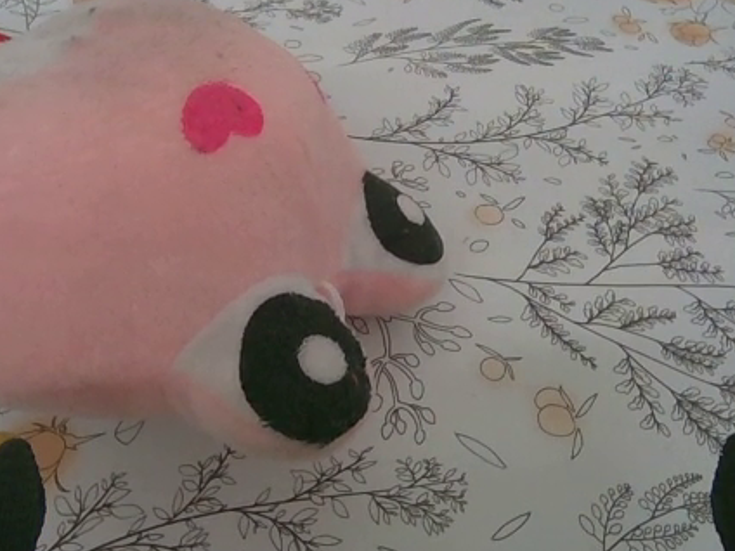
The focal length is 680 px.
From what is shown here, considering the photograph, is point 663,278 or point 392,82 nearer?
point 663,278

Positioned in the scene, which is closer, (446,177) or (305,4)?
(446,177)

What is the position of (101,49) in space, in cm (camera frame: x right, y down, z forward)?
(-5.0, -4.2, 12.5)

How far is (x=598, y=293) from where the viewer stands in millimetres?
200

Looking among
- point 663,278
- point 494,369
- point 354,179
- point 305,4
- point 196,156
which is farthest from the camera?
point 305,4

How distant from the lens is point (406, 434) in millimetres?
173

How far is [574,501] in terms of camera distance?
0.541ft

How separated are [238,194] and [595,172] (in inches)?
5.89

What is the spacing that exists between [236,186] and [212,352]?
0.030 m

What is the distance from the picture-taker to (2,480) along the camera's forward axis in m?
0.089

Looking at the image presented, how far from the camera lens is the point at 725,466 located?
0.094 meters

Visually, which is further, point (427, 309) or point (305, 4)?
point (305, 4)

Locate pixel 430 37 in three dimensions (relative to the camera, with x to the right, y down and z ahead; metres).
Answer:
(0.026, -0.098, 0.273)

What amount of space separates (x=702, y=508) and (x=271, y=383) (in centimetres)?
11.2

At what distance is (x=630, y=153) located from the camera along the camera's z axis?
0.775 ft

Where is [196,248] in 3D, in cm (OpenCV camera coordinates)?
(-3.0, -0.5, 11.9)

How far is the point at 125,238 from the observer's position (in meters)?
0.115

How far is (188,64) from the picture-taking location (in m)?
0.125

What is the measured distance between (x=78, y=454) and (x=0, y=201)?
0.078 metres

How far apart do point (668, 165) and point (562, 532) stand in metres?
0.135

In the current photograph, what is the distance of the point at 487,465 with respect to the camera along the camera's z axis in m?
0.169

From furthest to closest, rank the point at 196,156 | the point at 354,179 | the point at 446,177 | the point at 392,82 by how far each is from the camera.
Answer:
the point at 392,82
the point at 446,177
the point at 354,179
the point at 196,156
